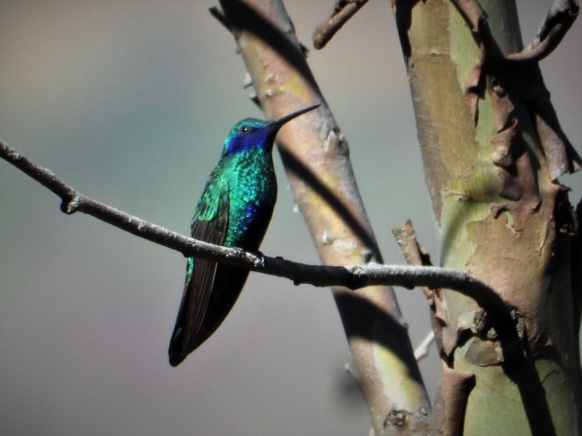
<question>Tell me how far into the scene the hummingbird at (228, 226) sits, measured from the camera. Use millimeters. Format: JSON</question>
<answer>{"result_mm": 371}</answer>
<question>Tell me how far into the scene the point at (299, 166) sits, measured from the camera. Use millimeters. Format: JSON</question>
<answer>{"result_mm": 355}</answer>
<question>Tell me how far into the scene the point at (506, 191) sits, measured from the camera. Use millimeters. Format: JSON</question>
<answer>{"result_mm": 284}</answer>
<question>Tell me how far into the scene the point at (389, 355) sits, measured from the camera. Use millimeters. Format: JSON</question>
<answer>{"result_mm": 326}</answer>
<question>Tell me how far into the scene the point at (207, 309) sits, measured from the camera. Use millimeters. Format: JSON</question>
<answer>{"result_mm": 355}</answer>
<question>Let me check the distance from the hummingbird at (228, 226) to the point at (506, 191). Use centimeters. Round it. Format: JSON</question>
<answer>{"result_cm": 13}</answer>
